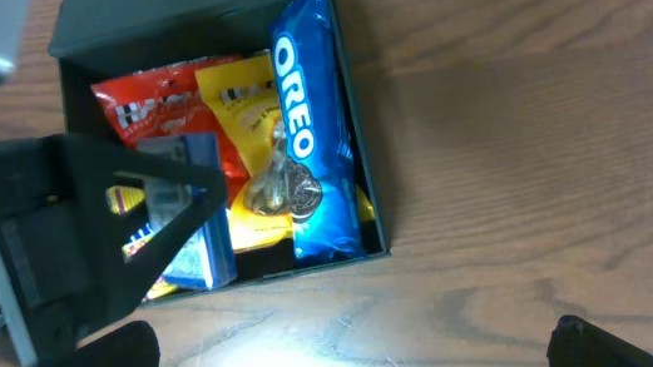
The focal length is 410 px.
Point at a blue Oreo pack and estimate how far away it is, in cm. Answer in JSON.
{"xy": [305, 59], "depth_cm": 25.5}
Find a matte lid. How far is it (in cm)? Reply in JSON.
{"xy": [115, 6], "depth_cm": 28.0}
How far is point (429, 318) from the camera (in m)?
0.31
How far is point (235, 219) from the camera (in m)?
0.28
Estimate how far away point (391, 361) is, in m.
0.31
